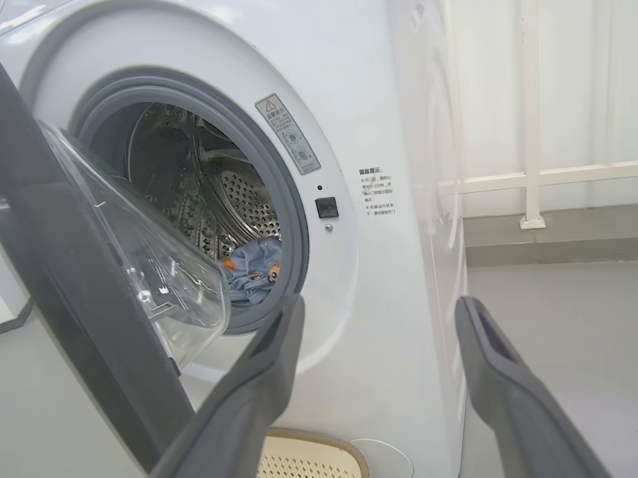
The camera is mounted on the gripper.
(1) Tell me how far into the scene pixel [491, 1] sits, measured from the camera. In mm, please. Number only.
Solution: 1059
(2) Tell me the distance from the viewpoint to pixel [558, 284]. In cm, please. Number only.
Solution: 97.2
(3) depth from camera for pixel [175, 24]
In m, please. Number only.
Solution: 0.401
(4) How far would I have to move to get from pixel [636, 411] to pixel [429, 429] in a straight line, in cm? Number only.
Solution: 41.4
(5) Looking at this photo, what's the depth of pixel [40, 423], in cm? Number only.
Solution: 96.3
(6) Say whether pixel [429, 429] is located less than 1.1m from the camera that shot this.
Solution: yes
